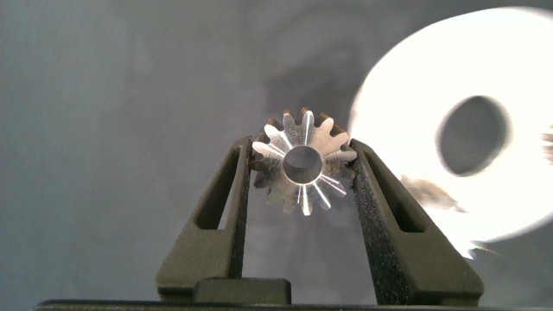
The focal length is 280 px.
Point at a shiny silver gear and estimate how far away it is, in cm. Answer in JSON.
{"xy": [290, 193], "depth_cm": 11.2}
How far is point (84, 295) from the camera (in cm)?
22.4
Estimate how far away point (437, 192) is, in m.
0.174
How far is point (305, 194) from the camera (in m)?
0.112
